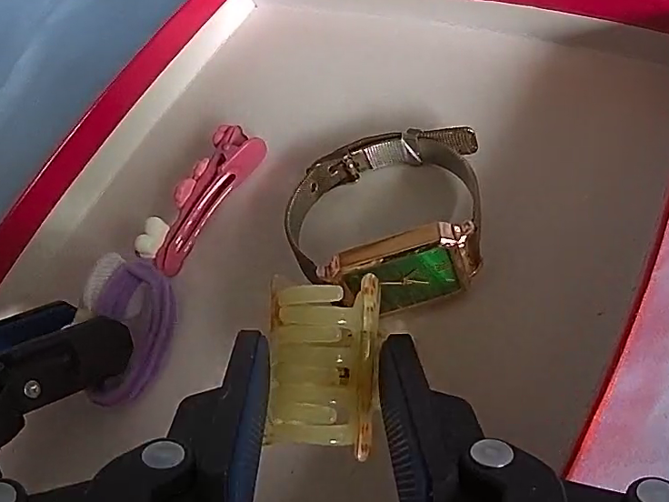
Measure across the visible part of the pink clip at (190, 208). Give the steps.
Actual size ≈ 5.4 cm
Edges: (155, 256), (247, 134)
Size in pixels = √((247 − 155)² + (256 − 134)²) = 153 px
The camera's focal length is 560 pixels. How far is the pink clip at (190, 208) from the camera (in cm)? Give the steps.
Distance = focal length × actual size ÷ size in pixels = 560 × 5.4 ÷ 153 = 19.8 cm
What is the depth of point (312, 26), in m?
0.230
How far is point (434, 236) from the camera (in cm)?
13.0
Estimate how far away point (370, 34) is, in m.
0.212
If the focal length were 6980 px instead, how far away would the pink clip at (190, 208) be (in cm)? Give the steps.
Distance = focal length × actual size ÷ size in pixels = 6980 × 5.4 ÷ 153 = 246.4 cm
